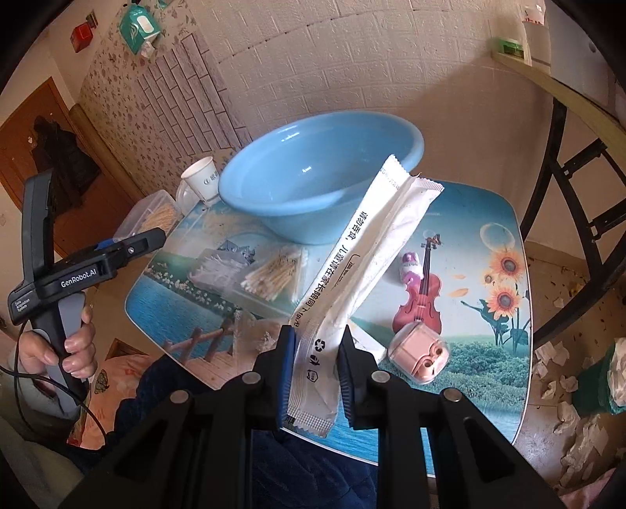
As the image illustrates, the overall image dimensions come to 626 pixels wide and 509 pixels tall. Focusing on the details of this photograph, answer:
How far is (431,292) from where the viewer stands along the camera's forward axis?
213 millimetres

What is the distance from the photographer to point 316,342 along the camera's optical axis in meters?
0.105

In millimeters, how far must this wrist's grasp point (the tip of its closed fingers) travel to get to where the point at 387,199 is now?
92

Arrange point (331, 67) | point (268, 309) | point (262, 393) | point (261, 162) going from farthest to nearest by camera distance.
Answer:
point (331, 67)
point (261, 162)
point (268, 309)
point (262, 393)

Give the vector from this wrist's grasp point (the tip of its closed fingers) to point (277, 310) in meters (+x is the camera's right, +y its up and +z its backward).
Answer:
(-0.035, -0.003, -0.093)

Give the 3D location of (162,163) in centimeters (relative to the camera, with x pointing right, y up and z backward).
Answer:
(-101.3, 70.7, -126.5)

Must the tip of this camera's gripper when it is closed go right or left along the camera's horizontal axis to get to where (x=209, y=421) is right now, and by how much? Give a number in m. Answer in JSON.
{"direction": "left", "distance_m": 0.033}

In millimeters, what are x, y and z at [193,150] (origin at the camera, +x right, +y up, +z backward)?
(-644, 637, -1058)

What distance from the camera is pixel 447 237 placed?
0.245m

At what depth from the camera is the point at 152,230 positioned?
0.555 ft

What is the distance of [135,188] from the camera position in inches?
65.60

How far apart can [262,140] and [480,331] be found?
1.253 feet

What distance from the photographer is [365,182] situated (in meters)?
0.182

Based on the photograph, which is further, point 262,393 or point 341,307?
point 341,307

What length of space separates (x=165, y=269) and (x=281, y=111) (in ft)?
2.239

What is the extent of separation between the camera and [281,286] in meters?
0.238

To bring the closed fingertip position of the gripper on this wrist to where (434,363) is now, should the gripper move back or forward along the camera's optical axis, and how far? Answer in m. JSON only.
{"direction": "forward", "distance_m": 0.022}

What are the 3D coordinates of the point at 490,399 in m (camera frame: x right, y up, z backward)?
(0.147, -0.108, -0.136)

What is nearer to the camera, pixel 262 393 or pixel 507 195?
pixel 262 393

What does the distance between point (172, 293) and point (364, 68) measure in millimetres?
716

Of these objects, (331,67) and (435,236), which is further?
(331,67)

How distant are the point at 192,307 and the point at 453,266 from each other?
0.319m

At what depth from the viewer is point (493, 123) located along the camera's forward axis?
43.3 centimetres

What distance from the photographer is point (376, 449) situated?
14.3 centimetres

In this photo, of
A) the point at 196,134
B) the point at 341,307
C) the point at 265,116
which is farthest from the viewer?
the point at 196,134

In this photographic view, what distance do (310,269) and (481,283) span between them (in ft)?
0.612

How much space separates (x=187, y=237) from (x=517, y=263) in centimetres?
50.6
